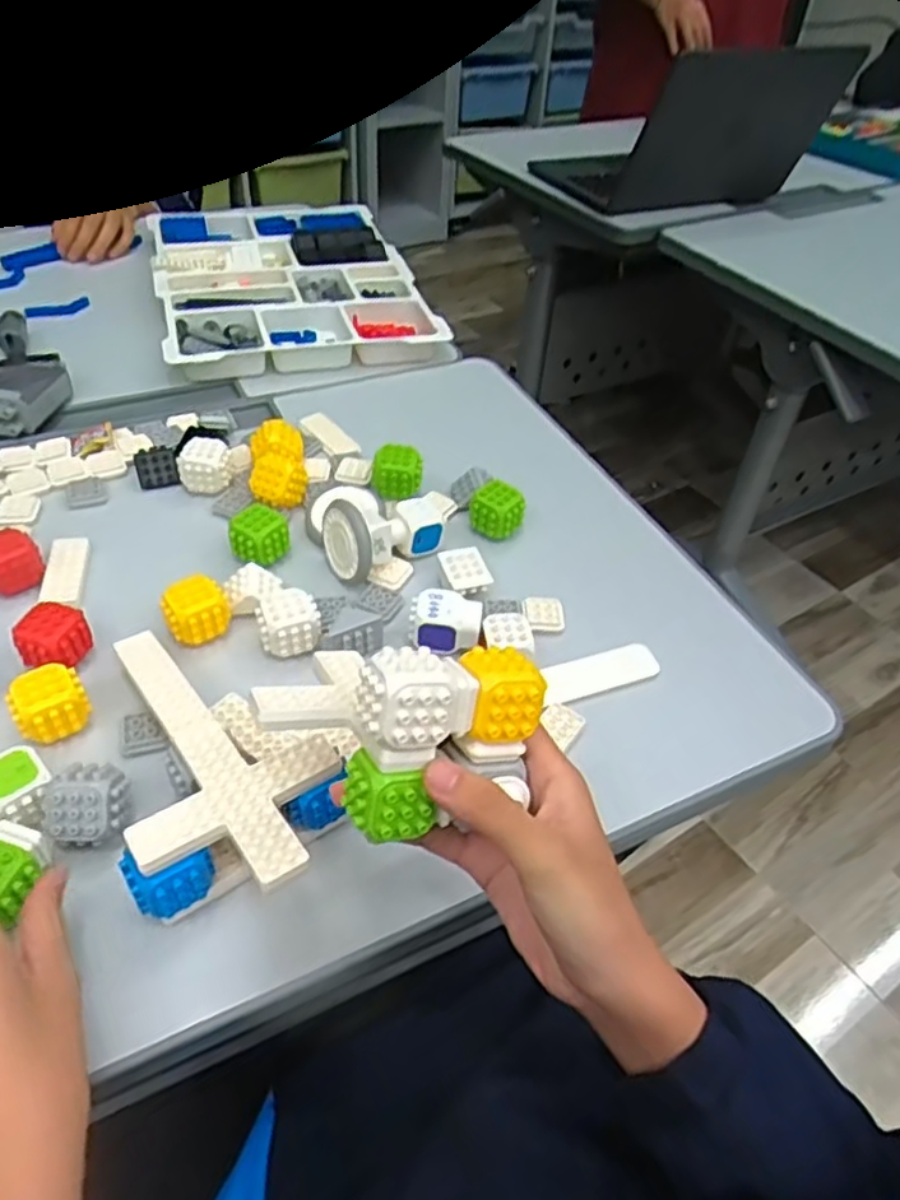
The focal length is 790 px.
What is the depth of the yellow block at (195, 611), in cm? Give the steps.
Endpoints: (181, 579), (212, 642)
Actual size ≈ 4.5 cm
Apparent size = √((212 − 181)² + (642 − 579)²) = 70 px
Distance from the camera = focal length × actual size ÷ apparent size = 790 × 4.5 ÷ 70 = 50.8 cm
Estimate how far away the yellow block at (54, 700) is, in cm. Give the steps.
Endpoints: (11, 718), (86, 691)
Actual size ≈ 4.5 cm
Apparent size = √((86 − 11)² + (718 − 691)²) = 80 px
Distance from the camera = focal length × actual size ÷ apparent size = 790 × 4.5 ÷ 80 = 44.4 cm
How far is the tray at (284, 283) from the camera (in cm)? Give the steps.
Endpoints: (160, 351), (450, 328)
Actual size ≈ 31.5 cm
Apparent size = √((450 − 160)² + (351 − 328)²) = 291 px
Distance from the camera = focal length × actual size ÷ apparent size = 790 × 31.5 ÷ 291 = 85.5 cm
